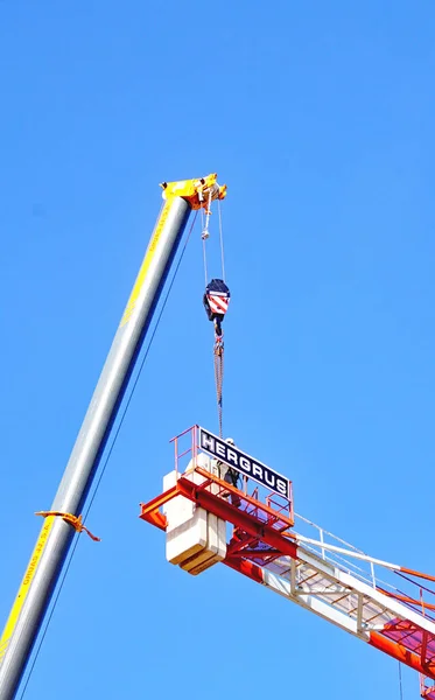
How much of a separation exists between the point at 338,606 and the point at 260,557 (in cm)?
489

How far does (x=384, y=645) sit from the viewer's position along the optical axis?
59.4 metres

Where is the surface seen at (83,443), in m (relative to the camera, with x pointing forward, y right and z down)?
(51.78, -4.35, 3.04)

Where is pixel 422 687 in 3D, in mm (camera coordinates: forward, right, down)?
(61188, 7865, 12936)

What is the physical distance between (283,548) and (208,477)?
14.1 ft

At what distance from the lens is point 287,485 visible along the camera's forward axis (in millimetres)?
54469

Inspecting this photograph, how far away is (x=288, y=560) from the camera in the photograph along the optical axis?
186 feet

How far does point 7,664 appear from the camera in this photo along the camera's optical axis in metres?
47.2

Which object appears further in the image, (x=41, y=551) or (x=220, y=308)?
(x=220, y=308)

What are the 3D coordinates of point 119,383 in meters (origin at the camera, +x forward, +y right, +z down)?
(53.53, -3.28, 1.11)

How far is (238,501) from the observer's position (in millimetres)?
54094

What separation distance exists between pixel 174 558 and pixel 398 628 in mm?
10426

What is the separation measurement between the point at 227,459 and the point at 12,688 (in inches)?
436

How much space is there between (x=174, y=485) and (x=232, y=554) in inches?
152

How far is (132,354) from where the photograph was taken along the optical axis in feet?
180

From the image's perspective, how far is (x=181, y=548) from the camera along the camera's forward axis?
52.9 metres

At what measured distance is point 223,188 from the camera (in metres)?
62.3

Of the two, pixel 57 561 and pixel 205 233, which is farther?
pixel 205 233

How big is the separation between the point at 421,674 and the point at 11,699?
19996 millimetres

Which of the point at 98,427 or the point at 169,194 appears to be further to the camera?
the point at 169,194

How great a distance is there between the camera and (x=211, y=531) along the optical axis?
5325 cm
